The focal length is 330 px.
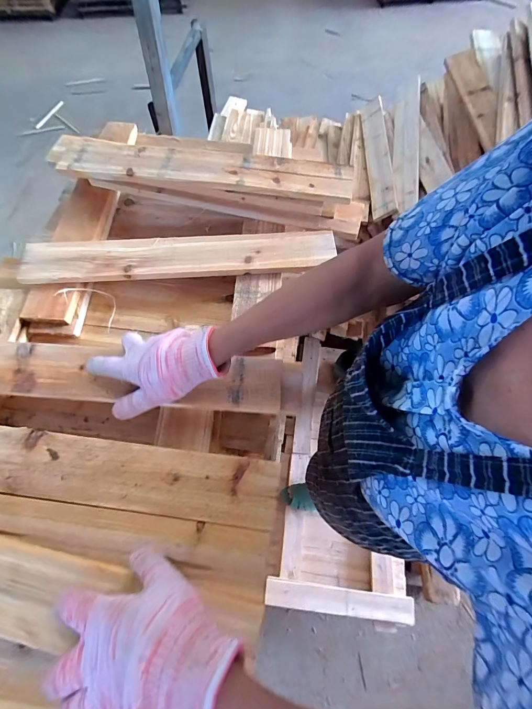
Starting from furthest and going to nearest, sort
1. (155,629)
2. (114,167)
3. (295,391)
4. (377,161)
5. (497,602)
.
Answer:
(377,161) → (114,167) → (295,391) → (155,629) → (497,602)

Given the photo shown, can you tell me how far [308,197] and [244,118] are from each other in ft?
3.094

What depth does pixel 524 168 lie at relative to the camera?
202 millimetres

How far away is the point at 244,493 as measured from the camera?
0.374 m

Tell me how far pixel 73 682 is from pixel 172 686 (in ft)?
0.302

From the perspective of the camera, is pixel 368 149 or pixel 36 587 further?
pixel 368 149

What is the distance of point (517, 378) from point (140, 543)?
37.6cm

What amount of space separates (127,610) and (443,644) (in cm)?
216.2

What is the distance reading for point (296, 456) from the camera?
4.246 feet

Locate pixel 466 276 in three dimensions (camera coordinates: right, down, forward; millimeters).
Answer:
(148, -57, 244)

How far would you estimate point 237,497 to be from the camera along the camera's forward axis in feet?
1.219

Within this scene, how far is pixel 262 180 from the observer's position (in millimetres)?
529

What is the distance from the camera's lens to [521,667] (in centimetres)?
21.5

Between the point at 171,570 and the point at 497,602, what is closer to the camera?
the point at 497,602

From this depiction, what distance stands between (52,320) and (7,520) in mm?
279

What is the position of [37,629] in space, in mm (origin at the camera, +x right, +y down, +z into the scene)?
(-208, 250, 300)

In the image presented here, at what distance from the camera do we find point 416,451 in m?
0.272

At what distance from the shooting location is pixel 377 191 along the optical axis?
3.134 feet

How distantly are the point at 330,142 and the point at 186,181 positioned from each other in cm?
82.2

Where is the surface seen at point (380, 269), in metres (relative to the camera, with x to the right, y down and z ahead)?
(0.124, -0.092, 0.356)

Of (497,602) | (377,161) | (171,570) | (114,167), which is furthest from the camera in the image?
(377,161)

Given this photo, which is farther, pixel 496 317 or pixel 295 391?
pixel 295 391

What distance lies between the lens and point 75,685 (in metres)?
0.256
